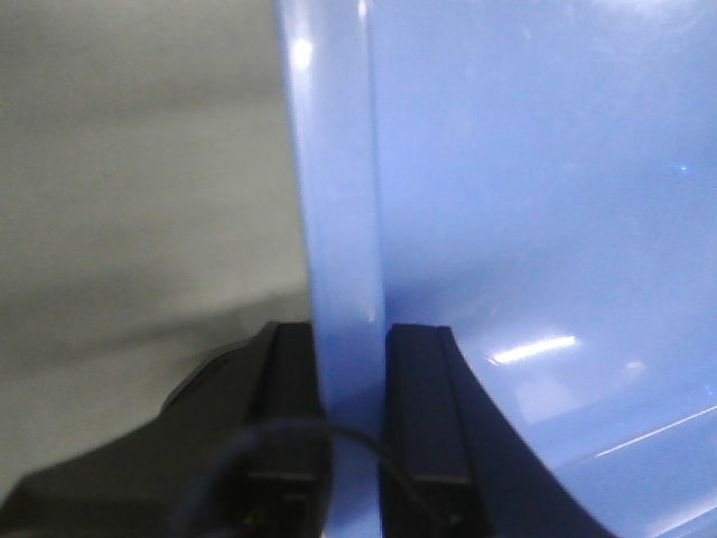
<question>Who's farther from the camera here, pixel <248, 506> or pixel <698, 246>?</question>
<answer>pixel <698, 246></answer>
<question>Please report the distance between the lens and pixel <410, 404>. I need it in m. Just the number.</question>
<answer>0.081</answer>
<question>Distance, pixel <698, 246> to pixel <366, 407>? I need it in m. Just the number.</question>
<answer>0.121</answer>
<question>Pixel <480, 85> is how far from the camera? I need it in m. Just the number.</question>
<answer>0.123</answer>
